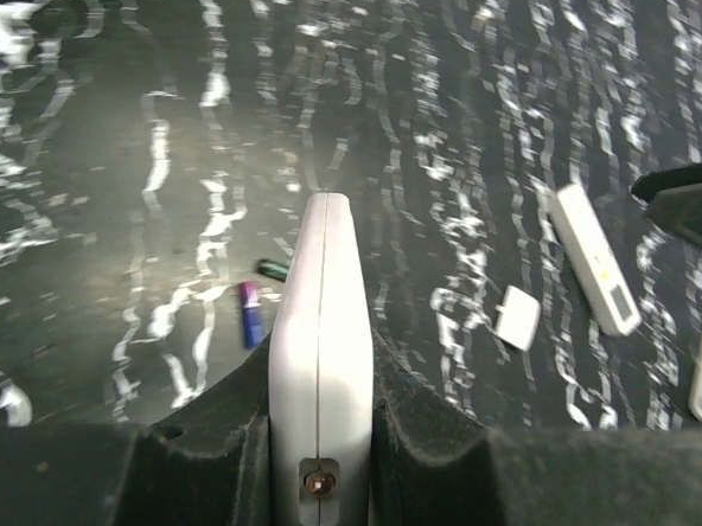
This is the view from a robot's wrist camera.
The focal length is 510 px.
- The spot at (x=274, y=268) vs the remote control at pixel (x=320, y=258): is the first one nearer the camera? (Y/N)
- N.
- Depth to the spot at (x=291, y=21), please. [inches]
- About 15.5 in.
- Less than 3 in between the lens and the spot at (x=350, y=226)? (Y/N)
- N.
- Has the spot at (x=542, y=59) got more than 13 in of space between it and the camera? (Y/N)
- Y.
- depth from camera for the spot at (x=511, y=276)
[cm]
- About 46.1 cm.
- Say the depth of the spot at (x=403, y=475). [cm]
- About 6.5 cm.
